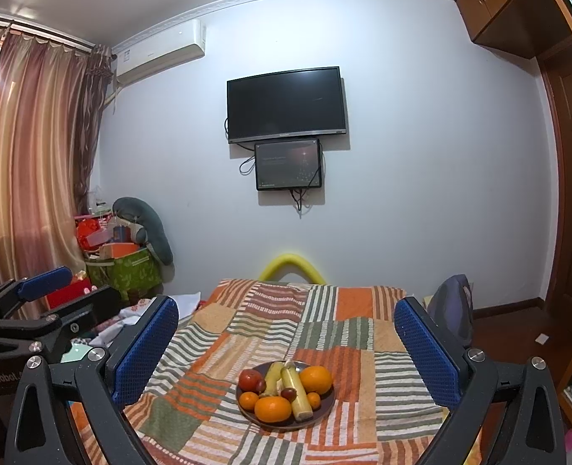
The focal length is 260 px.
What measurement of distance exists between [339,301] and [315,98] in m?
1.174

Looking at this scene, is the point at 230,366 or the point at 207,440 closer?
the point at 207,440

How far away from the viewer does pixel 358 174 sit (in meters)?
1.489

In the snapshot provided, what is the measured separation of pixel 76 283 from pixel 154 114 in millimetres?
1389

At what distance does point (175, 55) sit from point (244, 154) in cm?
99.6

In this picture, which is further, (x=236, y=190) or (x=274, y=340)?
(x=236, y=190)

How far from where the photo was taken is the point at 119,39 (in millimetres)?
1506

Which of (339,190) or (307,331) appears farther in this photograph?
(339,190)

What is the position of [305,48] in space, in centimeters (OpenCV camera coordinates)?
(12.8, -122.1, 140.2)

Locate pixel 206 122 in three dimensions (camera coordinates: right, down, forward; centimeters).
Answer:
(-54.4, -75.4, 161.4)

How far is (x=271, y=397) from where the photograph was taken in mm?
377

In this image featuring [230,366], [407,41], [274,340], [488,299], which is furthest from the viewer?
[488,299]

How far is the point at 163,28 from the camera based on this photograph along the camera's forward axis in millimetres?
1510

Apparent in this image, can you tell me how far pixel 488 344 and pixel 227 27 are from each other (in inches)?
112.69

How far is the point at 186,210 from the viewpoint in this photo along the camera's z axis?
1741 mm

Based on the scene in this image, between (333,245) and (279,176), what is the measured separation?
535mm

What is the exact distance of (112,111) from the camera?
1757 mm

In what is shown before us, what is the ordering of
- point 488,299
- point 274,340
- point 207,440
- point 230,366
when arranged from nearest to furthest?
point 207,440, point 230,366, point 274,340, point 488,299

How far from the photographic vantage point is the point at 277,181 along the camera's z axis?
1512 mm

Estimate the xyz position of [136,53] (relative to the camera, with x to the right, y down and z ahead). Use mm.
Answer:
(-1233, -1460, 1483)

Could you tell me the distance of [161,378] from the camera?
45.3 cm

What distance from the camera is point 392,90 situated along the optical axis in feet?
4.441

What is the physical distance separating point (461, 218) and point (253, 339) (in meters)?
1.473
